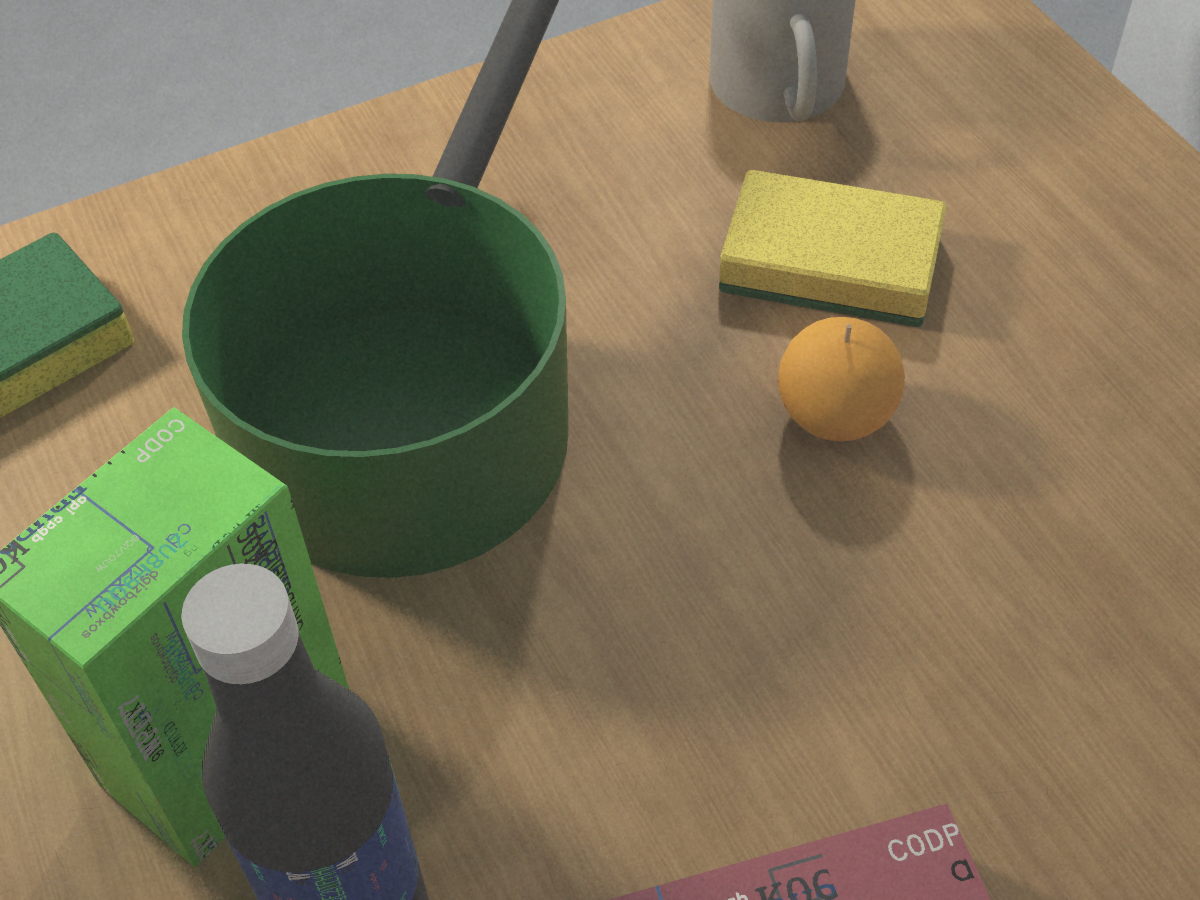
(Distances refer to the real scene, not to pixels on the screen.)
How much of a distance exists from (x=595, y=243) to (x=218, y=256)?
21.8 centimetres

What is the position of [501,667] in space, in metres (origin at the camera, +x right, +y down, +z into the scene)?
(-0.043, 0.096, 0.699)

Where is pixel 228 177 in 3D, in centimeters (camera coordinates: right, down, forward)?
(-21.0, -15.4, 89.6)

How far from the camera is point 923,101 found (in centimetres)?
92.2

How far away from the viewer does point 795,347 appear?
0.748 meters

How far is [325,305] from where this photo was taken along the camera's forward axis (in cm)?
80.5

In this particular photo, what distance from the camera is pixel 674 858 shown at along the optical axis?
0.643 m

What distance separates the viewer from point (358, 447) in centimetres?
77.1

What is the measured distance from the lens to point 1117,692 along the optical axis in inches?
26.95

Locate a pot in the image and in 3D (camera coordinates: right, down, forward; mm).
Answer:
(396, 348), at (-104, -52, 810)

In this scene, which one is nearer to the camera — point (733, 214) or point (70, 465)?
point (70, 465)

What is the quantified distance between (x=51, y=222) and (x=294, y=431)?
21.7cm

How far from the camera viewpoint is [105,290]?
2.642 ft

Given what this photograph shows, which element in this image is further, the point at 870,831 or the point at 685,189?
the point at 685,189

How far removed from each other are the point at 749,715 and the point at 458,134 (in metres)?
0.309

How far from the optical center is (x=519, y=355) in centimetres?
80.5

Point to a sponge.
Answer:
(832, 247)

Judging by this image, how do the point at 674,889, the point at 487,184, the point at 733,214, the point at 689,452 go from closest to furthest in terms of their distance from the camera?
the point at 674,889 → the point at 689,452 → the point at 733,214 → the point at 487,184

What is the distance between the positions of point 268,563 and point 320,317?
25.8cm
